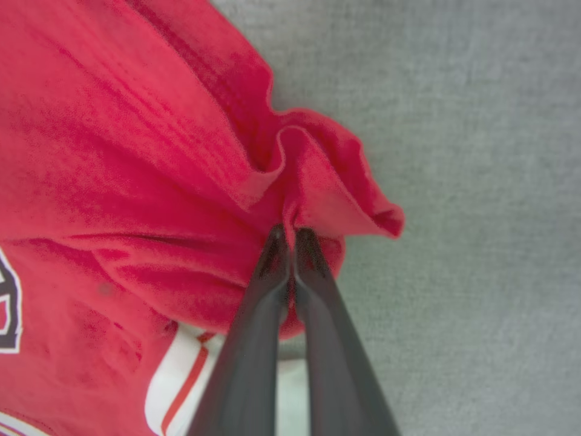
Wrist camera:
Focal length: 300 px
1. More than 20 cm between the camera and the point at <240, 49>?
Nope.
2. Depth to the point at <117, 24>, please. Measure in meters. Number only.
0.080
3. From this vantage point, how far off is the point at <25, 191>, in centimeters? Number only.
9.8
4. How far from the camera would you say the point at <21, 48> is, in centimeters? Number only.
8.3
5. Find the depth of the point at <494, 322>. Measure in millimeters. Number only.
132
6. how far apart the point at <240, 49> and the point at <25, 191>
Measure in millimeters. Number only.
88
